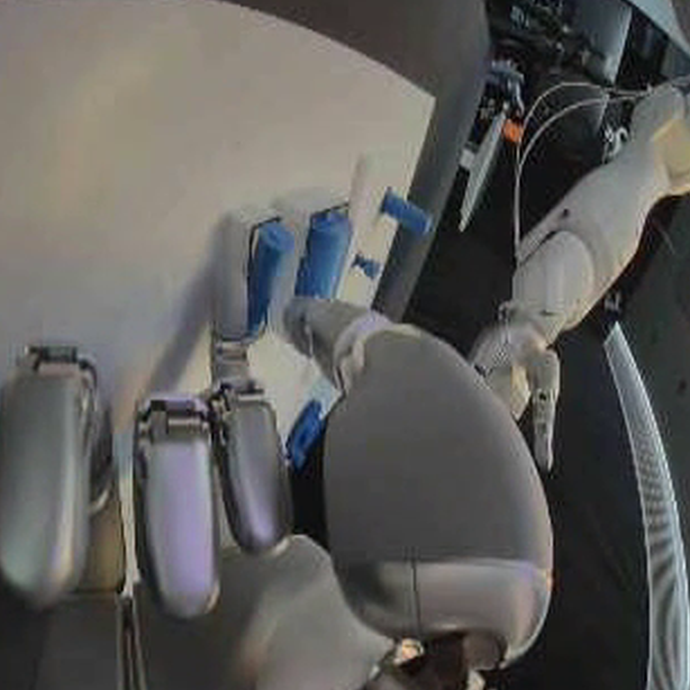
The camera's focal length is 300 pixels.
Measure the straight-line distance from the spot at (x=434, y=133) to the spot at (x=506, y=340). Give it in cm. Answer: About 22.2 cm
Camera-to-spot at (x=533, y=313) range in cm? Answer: About 35.0 cm
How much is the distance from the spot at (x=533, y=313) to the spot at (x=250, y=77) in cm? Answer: About 37.7 cm
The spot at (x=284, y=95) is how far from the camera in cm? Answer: About 11.1 cm
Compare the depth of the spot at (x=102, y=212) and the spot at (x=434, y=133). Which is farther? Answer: The spot at (x=434, y=133)
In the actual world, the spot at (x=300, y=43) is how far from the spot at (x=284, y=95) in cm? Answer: About 2.0 cm
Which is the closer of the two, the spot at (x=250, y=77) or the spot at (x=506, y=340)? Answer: The spot at (x=250, y=77)
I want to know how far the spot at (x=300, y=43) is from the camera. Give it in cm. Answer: About 10.4 cm
